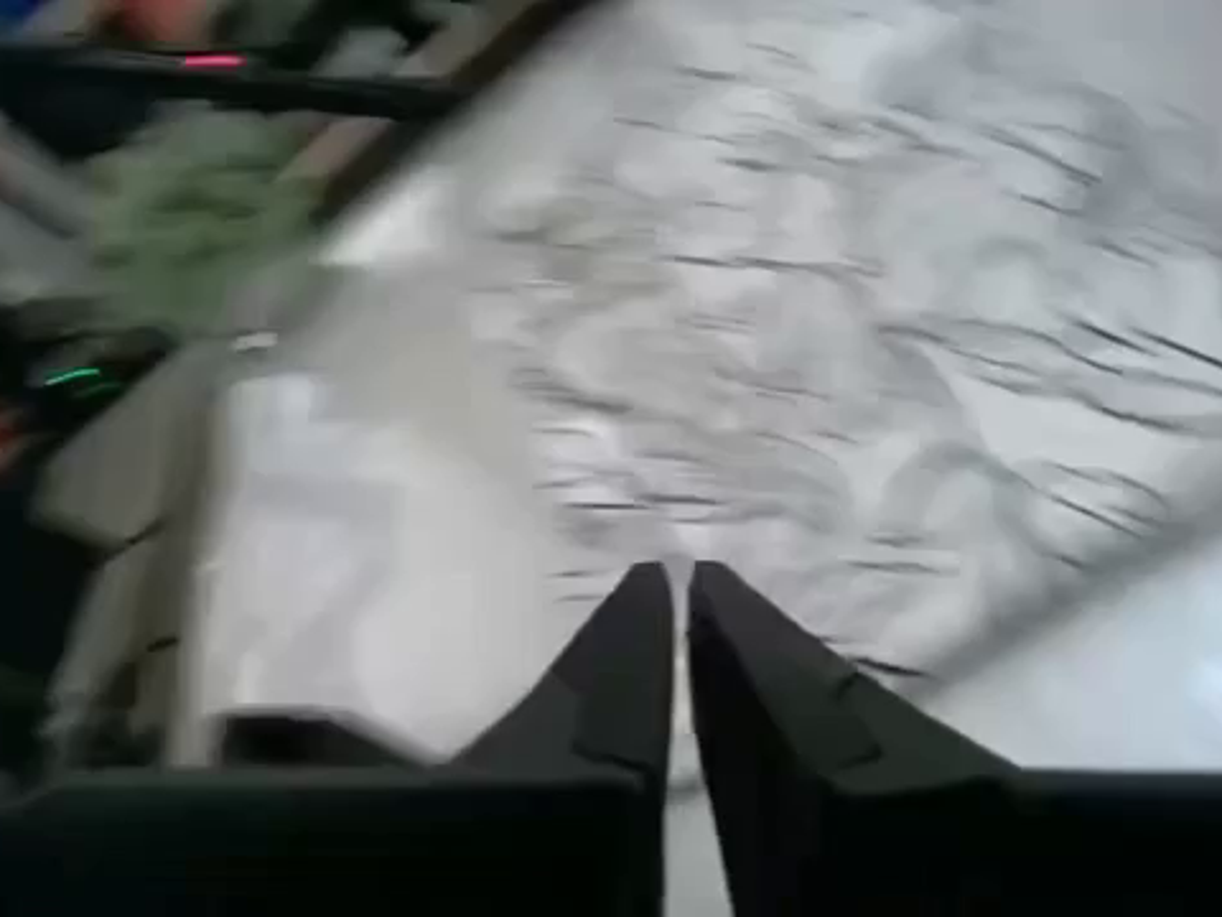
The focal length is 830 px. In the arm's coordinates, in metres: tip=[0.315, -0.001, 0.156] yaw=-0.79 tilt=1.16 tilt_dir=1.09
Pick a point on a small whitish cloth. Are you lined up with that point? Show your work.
Small whitish cloth: at (894, 319)
Going straight down, the gripper lands at: (969, 847)
Gap right in the image ~ 0.025 m, ignoring height (the point only appears left of the landing spot because of the viewpoint)
Gap up in the image ~ 0.165 m
Image right, in the arm's axes = (cos(yaw), sin(yaw)) = (cos(-0.79), sin(-0.79)) = (0.704, -0.710)
Image up, in the arm's axes = (-sin(yaw), cos(yaw)) = (0.710, 0.704)
Move = gap right * image right + gap up * image up = 0.025 * (0.704, -0.710) + 0.165 * (0.710, 0.704) = (0.135, 0.098) m
Target = tip + move = (0.315, -0.001) + (0.135, 0.098) = (0.450, 0.097) m
Length of the move = sqrt(0.135**2 + 0.098**2) = 0.167 m
Lined up (within 0.02 m)? 0.167 >= 0.02, so no
